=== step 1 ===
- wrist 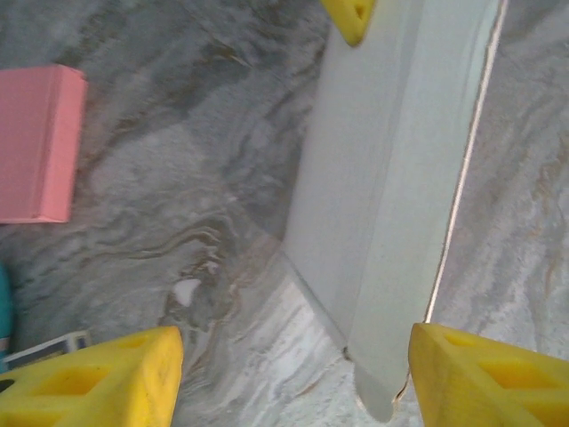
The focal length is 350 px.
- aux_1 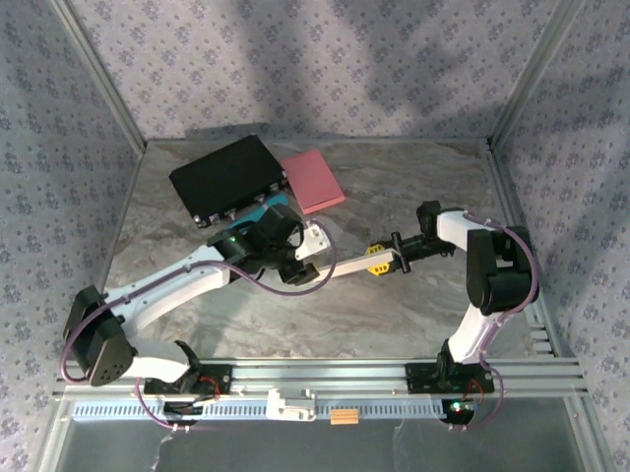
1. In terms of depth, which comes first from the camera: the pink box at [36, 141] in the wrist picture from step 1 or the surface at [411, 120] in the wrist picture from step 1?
the surface at [411, 120] in the wrist picture from step 1
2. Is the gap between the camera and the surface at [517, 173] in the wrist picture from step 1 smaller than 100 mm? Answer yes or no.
no
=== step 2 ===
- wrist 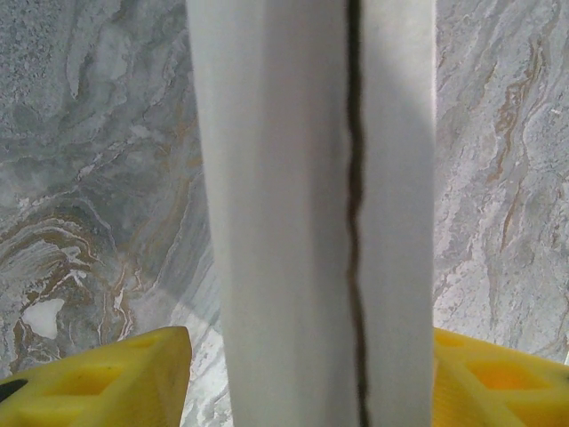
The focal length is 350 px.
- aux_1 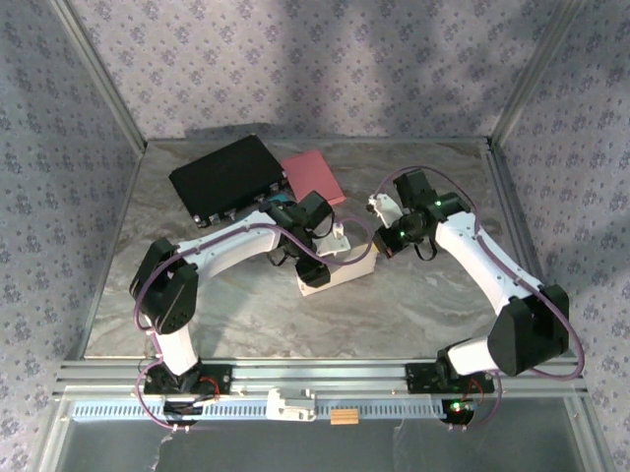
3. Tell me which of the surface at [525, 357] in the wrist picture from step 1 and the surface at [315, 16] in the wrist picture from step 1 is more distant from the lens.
the surface at [315, 16] in the wrist picture from step 1
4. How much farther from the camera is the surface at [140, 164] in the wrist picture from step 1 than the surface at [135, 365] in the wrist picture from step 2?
220 mm
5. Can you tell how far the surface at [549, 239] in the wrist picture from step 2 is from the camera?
199 mm
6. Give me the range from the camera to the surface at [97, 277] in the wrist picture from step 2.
174 mm
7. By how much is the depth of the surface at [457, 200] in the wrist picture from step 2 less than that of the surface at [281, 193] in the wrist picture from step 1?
75 mm
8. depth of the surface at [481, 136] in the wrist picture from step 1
248 mm
